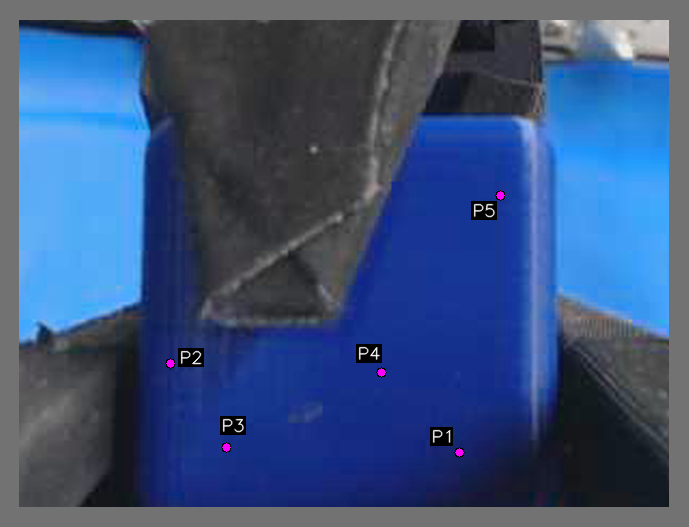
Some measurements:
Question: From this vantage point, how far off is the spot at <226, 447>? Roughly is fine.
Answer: Approx. 127 mm

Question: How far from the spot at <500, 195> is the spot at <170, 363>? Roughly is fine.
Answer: Approx. 35 mm

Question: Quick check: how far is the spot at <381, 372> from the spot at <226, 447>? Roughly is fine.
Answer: Approx. 16 mm

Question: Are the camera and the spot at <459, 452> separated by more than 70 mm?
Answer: Yes

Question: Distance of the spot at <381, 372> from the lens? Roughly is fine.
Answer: Approx. 126 mm

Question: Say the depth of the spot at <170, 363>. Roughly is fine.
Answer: Approx. 129 mm

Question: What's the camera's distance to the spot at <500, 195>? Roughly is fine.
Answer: Approx. 129 mm

